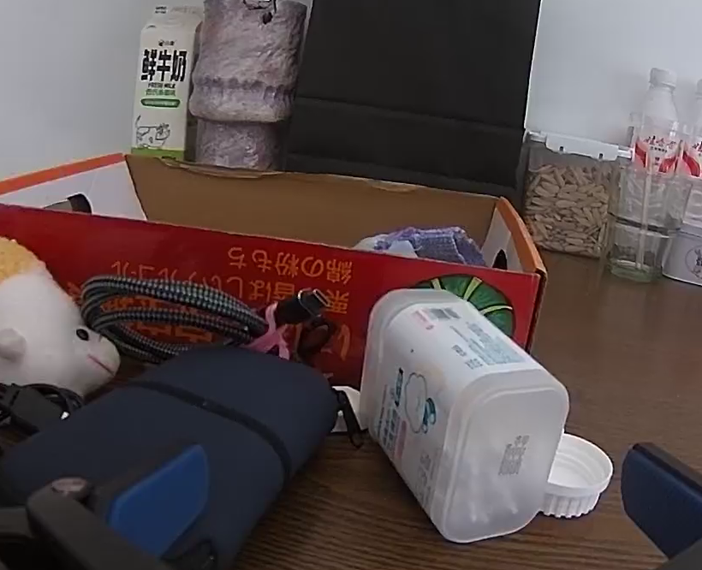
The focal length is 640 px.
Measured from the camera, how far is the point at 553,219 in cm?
66.7

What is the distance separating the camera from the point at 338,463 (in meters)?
0.25

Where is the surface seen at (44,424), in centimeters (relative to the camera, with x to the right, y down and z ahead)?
(-11.5, 5.1, 21.4)

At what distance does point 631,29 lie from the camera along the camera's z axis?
68.3cm

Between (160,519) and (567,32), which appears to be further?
(567,32)

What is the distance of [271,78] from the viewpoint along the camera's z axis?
2.325ft

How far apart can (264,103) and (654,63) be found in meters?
0.47

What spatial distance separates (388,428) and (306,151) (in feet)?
1.69

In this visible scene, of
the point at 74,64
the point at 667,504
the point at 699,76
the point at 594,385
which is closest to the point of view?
the point at 667,504

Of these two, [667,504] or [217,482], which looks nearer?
[667,504]

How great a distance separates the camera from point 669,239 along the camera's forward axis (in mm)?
581

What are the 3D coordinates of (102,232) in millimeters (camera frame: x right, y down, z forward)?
(-128, -27, 308)

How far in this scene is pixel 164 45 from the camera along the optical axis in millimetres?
740

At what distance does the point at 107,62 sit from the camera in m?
0.87

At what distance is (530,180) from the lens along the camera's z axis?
663mm

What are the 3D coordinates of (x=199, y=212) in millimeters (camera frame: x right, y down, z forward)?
(-132, -63, 543)

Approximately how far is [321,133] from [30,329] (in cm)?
50.9

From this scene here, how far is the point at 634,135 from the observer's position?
671 mm

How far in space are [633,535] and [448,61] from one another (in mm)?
552

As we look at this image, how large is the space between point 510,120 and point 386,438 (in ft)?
1.59

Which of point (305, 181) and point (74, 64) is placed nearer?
point (305, 181)

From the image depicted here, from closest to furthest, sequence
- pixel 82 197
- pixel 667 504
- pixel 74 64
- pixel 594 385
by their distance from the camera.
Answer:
pixel 667 504 → pixel 594 385 → pixel 82 197 → pixel 74 64

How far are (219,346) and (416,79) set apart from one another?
0.48 m
